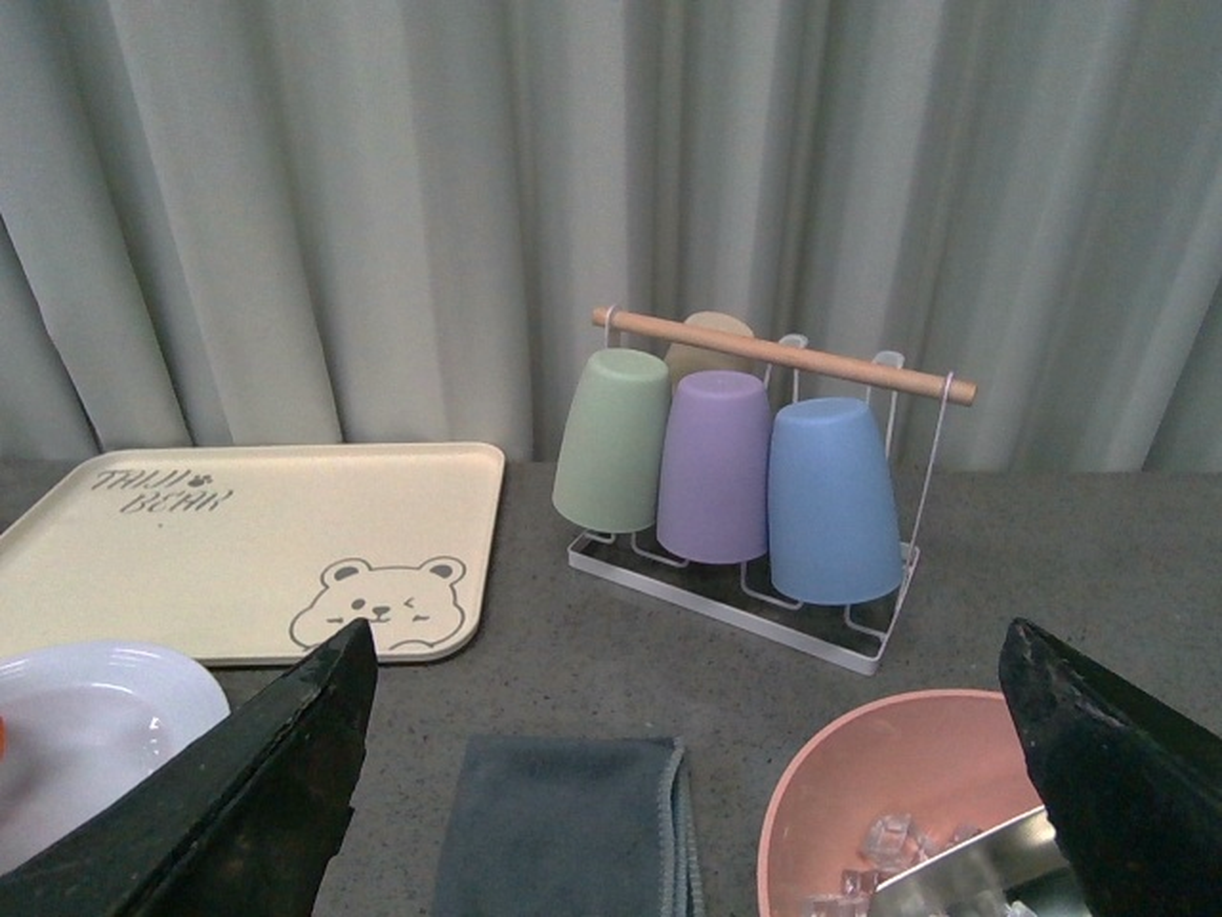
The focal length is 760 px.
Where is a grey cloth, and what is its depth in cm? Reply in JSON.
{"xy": [566, 826], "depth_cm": 37.9}
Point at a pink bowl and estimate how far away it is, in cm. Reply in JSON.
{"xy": [936, 755], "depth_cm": 33.9}
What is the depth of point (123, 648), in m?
0.45
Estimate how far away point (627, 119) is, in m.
0.57
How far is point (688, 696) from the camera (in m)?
0.47
